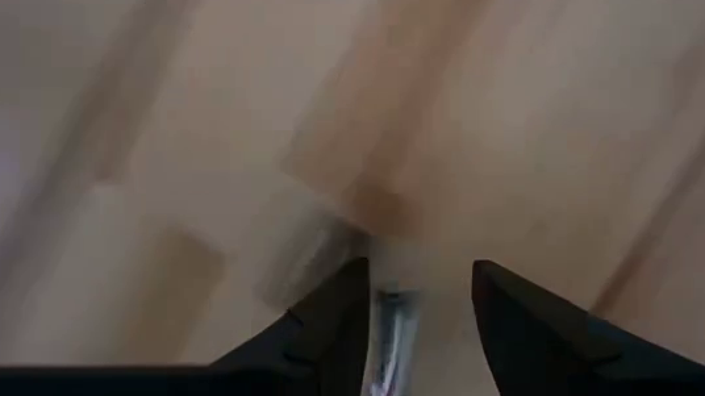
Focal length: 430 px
> Estimate the real-world distance between the spot at pixel (51, 251) and the battery at (388, 344). Roughly is fine.
Around 4 in.
> Let me know the depth of the battery at (388, 344). Roughly is fine.
Somewhere near 5 in.
> Of the spot at pixel (675, 347) and the spot at pixel (145, 346), which sits deeper in the scene?
Farther: the spot at pixel (145, 346)
> For this image, determine the depth of the spot at pixel (51, 251). Roughly is fine.
The camera is 5 in from the spot at pixel (51, 251).
> how far is it the spot at pixel (603, 188) to the spot at pixel (336, 53)
Roughly is fine.
roughly 3 in
> How much is the distance from the spot at pixel (145, 346) to the spot at pixel (8, 82)? Roughly is fine.
3 in or so.
> Need depth of the spot at pixel (8, 82) from the camera. Roughly is fine.
The spot at pixel (8, 82) sits about 5 in away.
